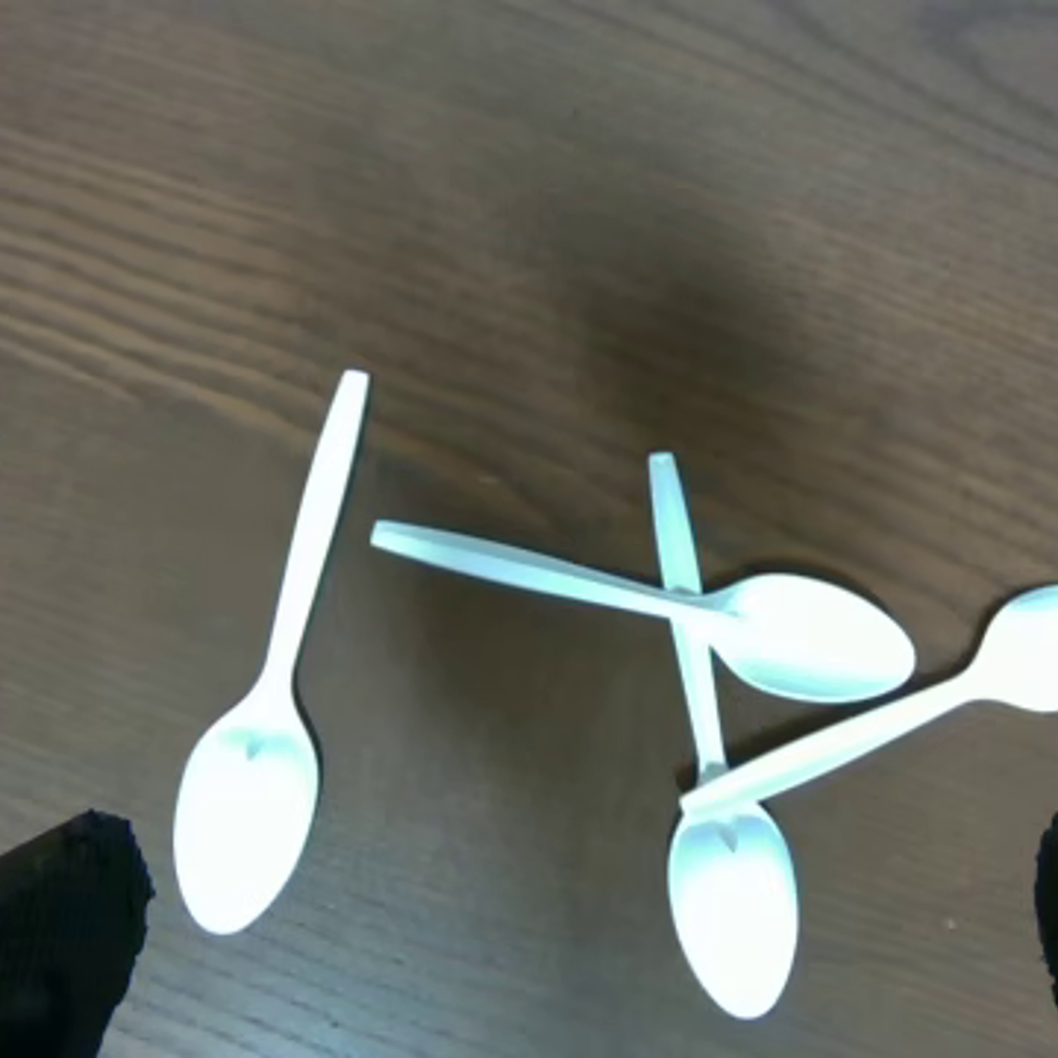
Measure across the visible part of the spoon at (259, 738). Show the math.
Physical size ≈ 16.6 cm
Endpoints: (217, 933), (338, 385)
Size in pixels = √((338 - 217)² + (933 - 385)²) = 561 px
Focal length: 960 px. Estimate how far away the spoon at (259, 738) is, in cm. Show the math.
Distance from the camera = focal length · physical size / size in pixels = 960 · 16.6 / 561 = 28.4 cm
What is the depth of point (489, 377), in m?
0.316
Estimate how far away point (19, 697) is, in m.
0.272
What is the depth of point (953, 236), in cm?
35.3
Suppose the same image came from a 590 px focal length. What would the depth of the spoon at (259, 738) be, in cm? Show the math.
Distance from the camera = focal length · physical size / size in pixels = 590 · 16.6 / 561 = 17.5 cm
